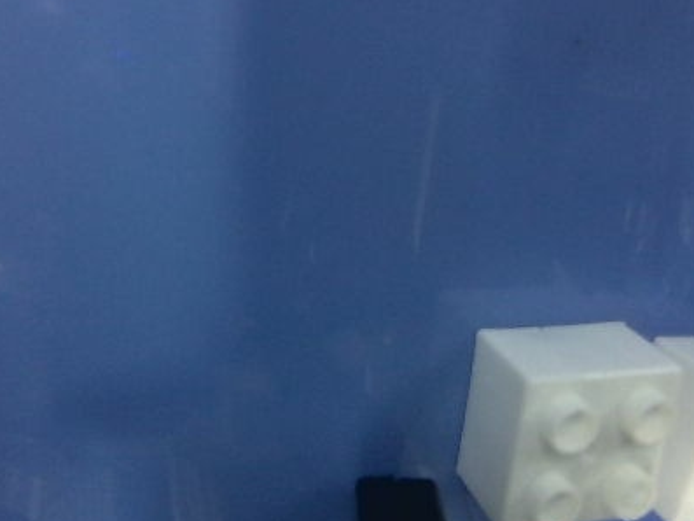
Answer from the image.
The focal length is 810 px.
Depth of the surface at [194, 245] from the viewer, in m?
0.133 metres
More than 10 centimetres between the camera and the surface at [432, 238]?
Yep
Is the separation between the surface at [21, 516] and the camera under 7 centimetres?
Nope
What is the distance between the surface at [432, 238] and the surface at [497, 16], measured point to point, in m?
0.040 metres
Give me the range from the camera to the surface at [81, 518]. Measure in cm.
14.5 centimetres
